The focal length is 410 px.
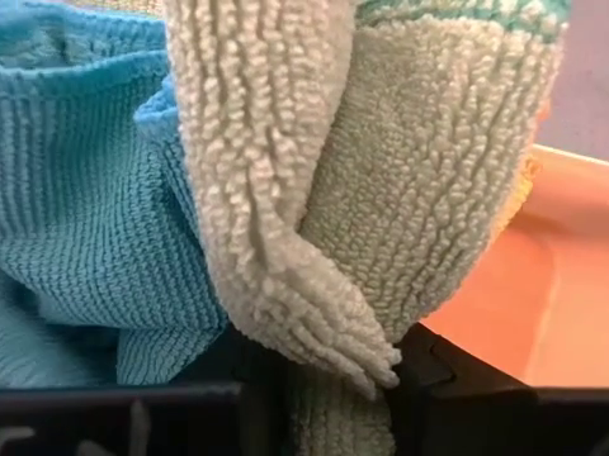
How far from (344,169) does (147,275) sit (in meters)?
0.057

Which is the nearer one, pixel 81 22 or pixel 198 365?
pixel 198 365

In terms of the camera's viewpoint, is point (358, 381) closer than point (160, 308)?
Yes

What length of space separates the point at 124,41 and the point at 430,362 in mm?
99

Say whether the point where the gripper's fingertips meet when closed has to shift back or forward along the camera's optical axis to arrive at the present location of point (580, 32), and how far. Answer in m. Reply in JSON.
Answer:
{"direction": "forward", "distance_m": 0.113}

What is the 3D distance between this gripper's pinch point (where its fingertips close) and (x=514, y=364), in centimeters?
12.2

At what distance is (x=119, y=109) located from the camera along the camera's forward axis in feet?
0.326

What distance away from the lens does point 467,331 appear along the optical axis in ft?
0.633

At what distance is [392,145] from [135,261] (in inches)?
2.63

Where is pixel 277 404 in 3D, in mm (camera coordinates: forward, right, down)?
(74, -5, 32)

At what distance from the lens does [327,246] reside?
7.5 cm

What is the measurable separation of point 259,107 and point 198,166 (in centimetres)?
1.3

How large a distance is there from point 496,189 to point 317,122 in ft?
0.106

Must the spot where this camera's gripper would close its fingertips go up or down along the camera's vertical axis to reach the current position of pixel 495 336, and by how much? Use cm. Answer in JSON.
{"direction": "down", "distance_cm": 3.0}

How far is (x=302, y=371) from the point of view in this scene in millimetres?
74

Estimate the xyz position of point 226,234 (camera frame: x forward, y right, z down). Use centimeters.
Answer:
(6.3, -1.2, 0.1)

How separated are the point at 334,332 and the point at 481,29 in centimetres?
5.5

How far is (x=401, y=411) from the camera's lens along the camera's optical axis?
0.236ft

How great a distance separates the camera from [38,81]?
0.088m

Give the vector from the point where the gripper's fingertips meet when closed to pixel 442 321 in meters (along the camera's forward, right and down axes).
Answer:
(0.086, 0.058, 0.025)

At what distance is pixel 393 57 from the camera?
2.83 inches

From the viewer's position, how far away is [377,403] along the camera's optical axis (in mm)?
73

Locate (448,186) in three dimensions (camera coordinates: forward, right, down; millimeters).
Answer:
(71, 24, -7)

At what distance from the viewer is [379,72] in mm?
73
